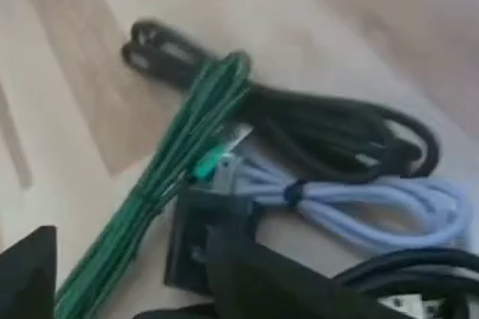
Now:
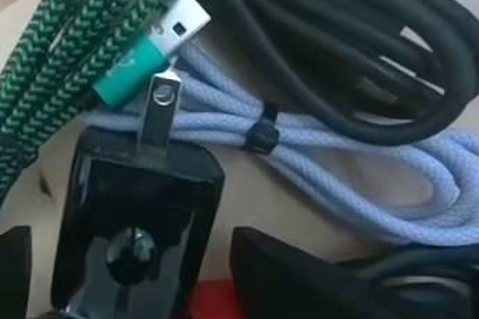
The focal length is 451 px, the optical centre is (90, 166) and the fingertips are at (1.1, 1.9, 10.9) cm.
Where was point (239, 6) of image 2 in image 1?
[274, 127]
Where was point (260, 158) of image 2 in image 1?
[299, 213]
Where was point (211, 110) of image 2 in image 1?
[264, 184]
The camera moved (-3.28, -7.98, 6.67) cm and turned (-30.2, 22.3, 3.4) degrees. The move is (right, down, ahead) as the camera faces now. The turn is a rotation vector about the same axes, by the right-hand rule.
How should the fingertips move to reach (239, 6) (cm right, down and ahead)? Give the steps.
Match in image 1: (274, 127)
Lens distortion: small
With the camera's turn undone = (274, 127) rotated by (30.2, -22.3, -3.4) degrees = (92, -146)
Parallax in y = -146 - 6 = -152 px
Pixels from centre = -146 - 166 = -312 px
Depth = (focal length * move down - pixels from centre * move ahead) / parallax = (451 * (-7.98) - (-312) * 6.67) / (-152) = (-3598.98 - (-2081.04)) / (-152) = -1517.94 / (-152) = 10.0 cm
Right of the camera = (x - centre x) * depth / focal length = (239 - 90) * 10.0 / 451 = 3.3 cm
Down from the camera = (y - centre y) * depth / focal length = (6 - 166) * 10.0 / 451 = -3.5 cm
Offset = (right, down, depth) - fingertips = (3.3, -3.5, 10.0) - (1.1, 1.9, 10.9) = (2.2, -5.4, -0.9) cm
Between the fingers? no
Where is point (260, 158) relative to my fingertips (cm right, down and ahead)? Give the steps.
Match in image 1: (299, 213)
Lens distortion: small
With the camera's turn undone = (299, 213) rotated by (30.2, -22.3, -3.4) degrees = (111, -40)
Parallax in y = -40 - 158 = -198 px
Pixels from centre = -40 - 166 = -206 px
Depth = (focal length * move down - pixels from centre * move ahead) / parallax = (451 * (-7.98) - (-206) * 6.67) / (-198) = (-3598.98 - (-1374.02)) / (-198) = -2224.96 / (-198) = 11.2 cm
Right of the camera = (x - centre x) * depth / focal length = (260 - 90) * 11.2 / 451 = 4.2 cm
Down from the camera = (y - centre y) * depth / focal length = (158 - 166) * 11.2 / 451 = -0.2 cm
Offset = (right, down, depth) - fingertips = (4.2, -0.2, 11.2) - (1.1, 1.9, 10.9) = (3.1, -2.1, 0.3) cm
Between the fingers? maybe
